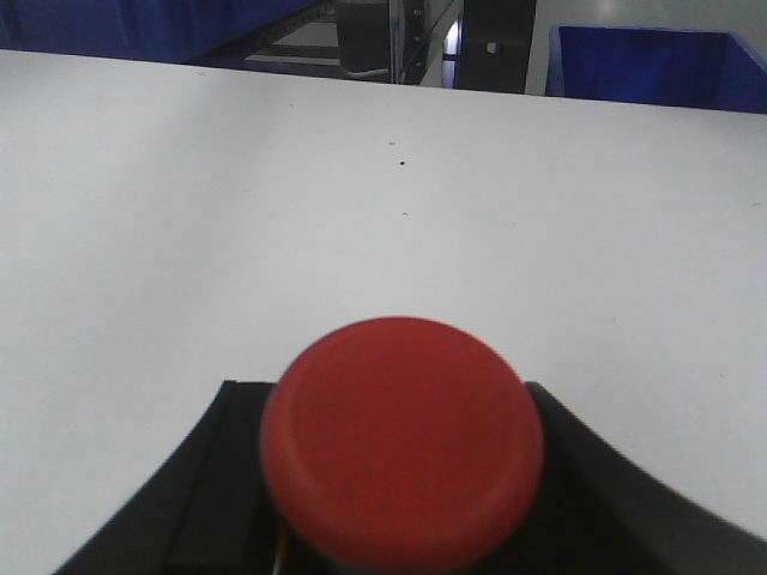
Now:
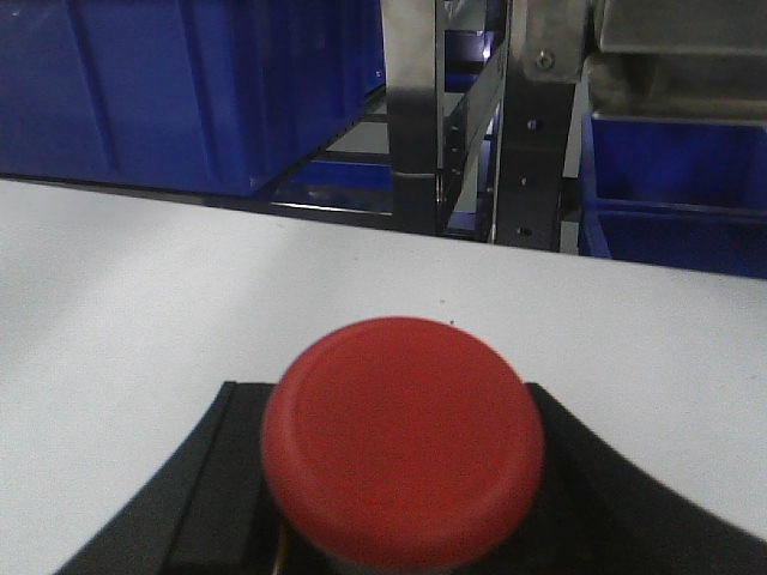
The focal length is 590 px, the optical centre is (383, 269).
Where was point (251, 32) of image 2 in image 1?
out of view
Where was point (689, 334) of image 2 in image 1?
[675, 160]
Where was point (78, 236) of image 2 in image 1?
out of view
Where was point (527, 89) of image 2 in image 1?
out of view
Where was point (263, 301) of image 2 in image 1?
[177, 147]
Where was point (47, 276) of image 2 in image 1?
out of view
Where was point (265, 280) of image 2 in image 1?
[181, 127]
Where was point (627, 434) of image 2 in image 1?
[606, 257]
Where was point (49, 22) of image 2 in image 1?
out of view
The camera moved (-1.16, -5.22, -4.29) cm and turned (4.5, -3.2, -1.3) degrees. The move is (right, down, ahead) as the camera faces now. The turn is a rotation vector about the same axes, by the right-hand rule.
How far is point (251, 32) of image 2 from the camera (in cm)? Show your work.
Match in image 1: out of view, so can't triangulate
Depth by eye ≈ 43.6 cm
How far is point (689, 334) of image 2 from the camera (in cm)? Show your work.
Match in image 1: (675, 160)
Lens distortion: small
Without the rotation = (675, 160) rotated by (-4.5, 3.2, 1.3) degrees = (716, 212)
Shift in y = 212 − 334 = -122 px
Pixels from centre = 212 − 269 = -57 px
Depth = (focal length × move down − pixels from centre × move ahead) ÷ shift = (590 × (-5.22) − (-57) × (-4.29)) ÷ (-122) = (-3079.8 − 244.53) ÷ (-122) = -3324.33 ÷ (-122) = 27.2 cm
